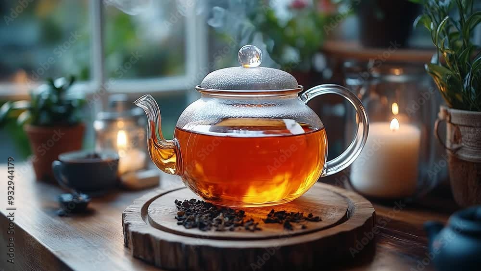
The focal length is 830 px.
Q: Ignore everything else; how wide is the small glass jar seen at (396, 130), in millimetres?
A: 99 mm.
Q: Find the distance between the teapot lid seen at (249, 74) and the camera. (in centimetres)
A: 80 cm.
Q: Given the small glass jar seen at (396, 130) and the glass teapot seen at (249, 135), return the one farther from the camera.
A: The small glass jar.
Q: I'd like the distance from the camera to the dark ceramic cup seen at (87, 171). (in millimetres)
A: 956 mm.
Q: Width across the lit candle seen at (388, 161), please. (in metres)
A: 0.07 m.
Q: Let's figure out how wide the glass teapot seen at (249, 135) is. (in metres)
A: 0.21 m.
